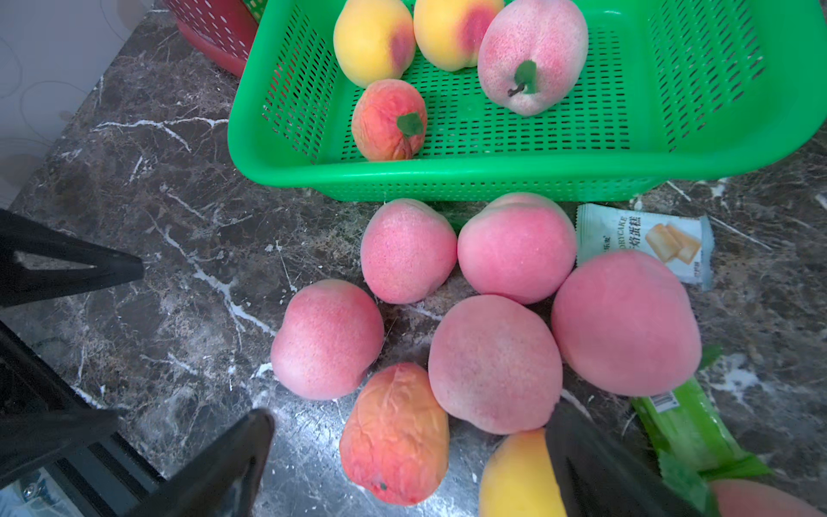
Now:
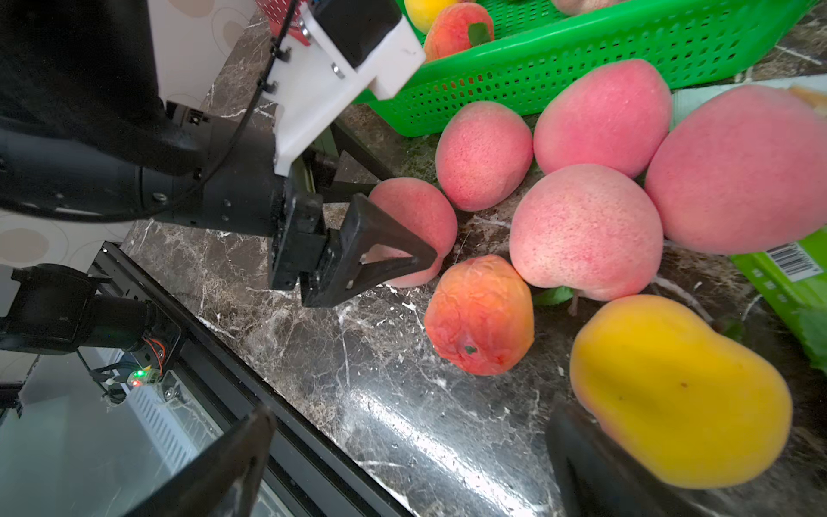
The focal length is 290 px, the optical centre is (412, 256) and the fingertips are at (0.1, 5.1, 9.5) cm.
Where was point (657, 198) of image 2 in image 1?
[559, 336]
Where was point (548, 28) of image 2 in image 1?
[468, 164]
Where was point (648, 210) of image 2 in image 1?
[549, 363]
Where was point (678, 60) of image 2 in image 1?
[585, 190]
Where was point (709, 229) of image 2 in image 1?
[598, 375]
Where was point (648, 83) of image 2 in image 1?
[557, 234]
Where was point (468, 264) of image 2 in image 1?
[387, 384]
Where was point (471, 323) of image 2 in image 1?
[384, 470]
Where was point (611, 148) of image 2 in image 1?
[523, 284]
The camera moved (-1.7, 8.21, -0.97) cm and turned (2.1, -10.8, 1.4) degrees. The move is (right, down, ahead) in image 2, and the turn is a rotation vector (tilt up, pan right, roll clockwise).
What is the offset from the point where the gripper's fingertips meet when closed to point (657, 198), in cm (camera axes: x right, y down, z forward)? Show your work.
Same point in image 1: (559, 336)
Lens distortion: small
Corrected for the turn = (559, 336) rotated by (-2.1, 10.8, -1.4) degrees = (641, 354)
Shift in y = 354 - 198 = 156 px
Pixels from centre = 354 - 256 = 98 px
Depth = (focal length * move down - pixels from centre * move ahead) / shift = (290 * 8.21 - 98 * (-0.97)) / 156 = (2380.9 - (-95.06)) / 156 = 2475.96 / 156 = 15.9 cm
Right of the camera ~ 13.5 cm
Down from the camera ~ -3.0 cm
From the fingertips = (right, down, depth) - fingertips = (13.5, -3.0, 15.9) - (0.1, 5.1, 9.5) = (13.4, -8.1, 6.4) cm
Between the fingers? no
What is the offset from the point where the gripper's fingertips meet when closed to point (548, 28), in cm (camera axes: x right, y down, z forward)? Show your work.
Same point in image 1: (468, 164)
Lens distortion: small
Corrected for the turn = (468, 164) rotated by (-2.1, 10.8, -1.4) degrees = (524, 169)
Shift in y = 169 - 28 = 141 px
Pixels from centre = 169 - 256 = -87 px
Depth = (focal length * move down - pixels from centre * move ahead) / shift = (290 * 8.21 - (-87) * (-0.97)) / 141 = (2380.9 - 84.39) / 141 = 2296.51 / 141 = 16.3 cm
Right of the camera ~ 7.7 cm
Down from the camera ~ -12.0 cm
From the fingertips = (right, down, depth) - fingertips = (7.7, -12.0, 16.3) - (0.1, 5.1, 9.5) = (7.6, -17.1, 6.8) cm
Between the fingers? no
